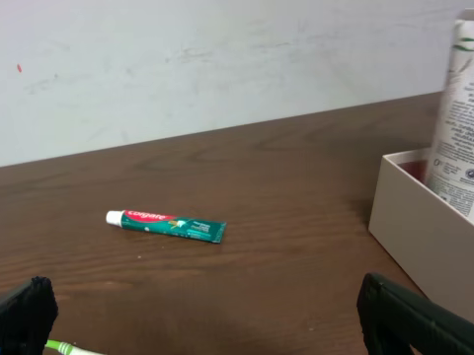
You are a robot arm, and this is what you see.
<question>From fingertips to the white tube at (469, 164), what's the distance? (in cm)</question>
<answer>22.9cm away.</answer>
